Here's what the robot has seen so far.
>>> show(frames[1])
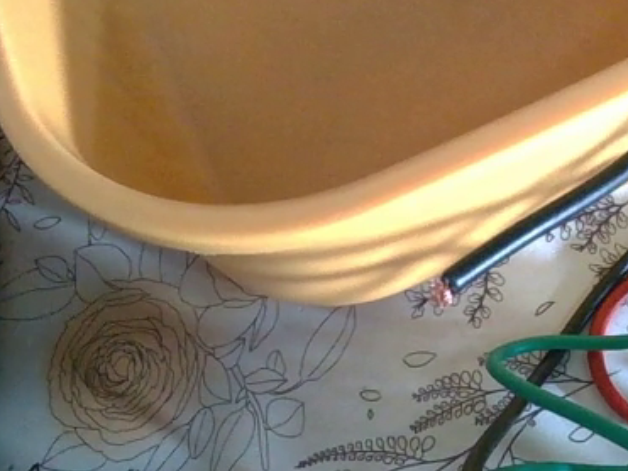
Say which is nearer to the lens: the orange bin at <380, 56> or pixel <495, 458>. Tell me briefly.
Going with pixel <495, 458>.
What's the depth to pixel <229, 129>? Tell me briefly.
Maybe 17.3 cm.
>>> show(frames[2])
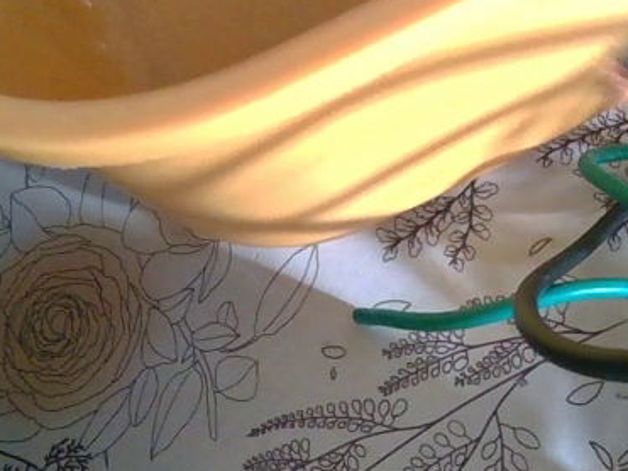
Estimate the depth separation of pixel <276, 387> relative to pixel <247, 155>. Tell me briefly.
About 4.1 cm.
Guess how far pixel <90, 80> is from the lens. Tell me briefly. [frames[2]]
I'd estimate 13.8 cm.
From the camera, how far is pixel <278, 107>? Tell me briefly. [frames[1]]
About 17.3 cm.
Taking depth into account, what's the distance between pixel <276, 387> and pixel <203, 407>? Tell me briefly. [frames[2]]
Estimated: 1.5 cm.
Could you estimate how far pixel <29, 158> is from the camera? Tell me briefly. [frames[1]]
That's 10.1 cm.
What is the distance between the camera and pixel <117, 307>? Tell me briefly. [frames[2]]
About 13.7 cm.
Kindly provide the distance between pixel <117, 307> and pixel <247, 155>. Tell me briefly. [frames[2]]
The distance is about 6.9 cm.
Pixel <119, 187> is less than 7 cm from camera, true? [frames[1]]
no
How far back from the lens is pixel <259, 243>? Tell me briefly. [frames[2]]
12.6 cm from the camera.
